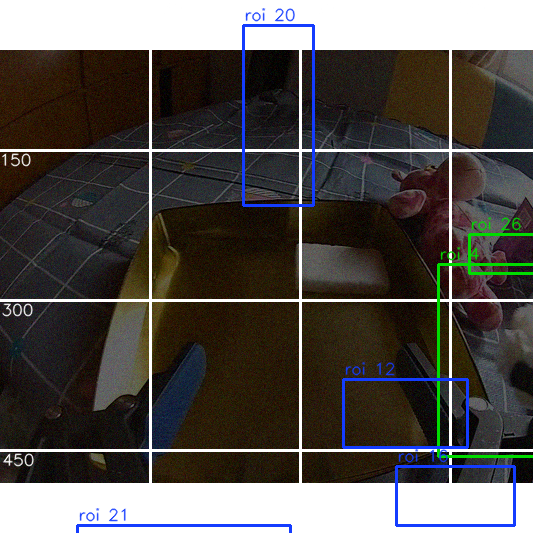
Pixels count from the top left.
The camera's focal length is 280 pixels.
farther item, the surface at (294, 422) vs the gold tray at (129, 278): gold tray at (129, 278)
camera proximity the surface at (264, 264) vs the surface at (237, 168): surface at (264, 264)
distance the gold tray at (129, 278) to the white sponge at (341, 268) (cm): 20.6
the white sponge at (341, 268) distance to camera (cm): 27.4
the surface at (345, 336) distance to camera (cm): 24.2
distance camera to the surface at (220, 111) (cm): 72.8
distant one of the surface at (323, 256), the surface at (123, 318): surface at (323, 256)
